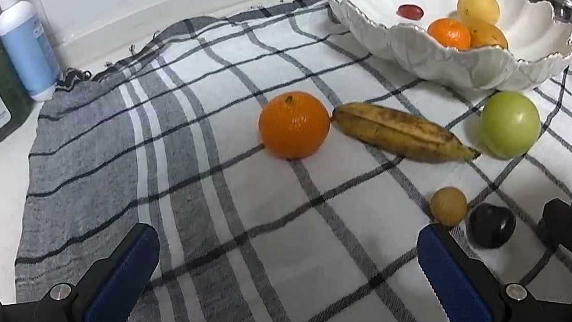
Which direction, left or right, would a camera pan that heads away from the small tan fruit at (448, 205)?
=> left
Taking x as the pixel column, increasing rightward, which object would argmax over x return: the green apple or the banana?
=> the green apple
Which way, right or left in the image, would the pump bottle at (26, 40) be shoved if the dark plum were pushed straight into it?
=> left
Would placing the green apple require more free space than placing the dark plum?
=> yes
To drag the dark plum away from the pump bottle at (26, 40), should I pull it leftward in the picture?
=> no
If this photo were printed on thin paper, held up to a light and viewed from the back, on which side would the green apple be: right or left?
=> left
